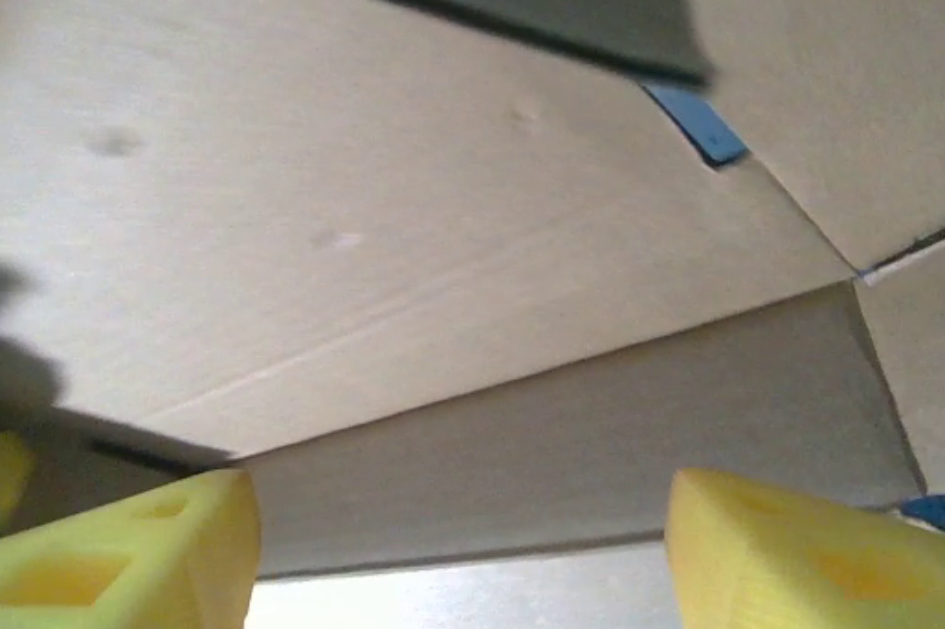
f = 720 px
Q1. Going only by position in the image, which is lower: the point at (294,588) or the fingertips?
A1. the point at (294,588)

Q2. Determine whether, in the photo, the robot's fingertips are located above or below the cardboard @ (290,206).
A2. below

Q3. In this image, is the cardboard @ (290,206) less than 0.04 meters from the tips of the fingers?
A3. no

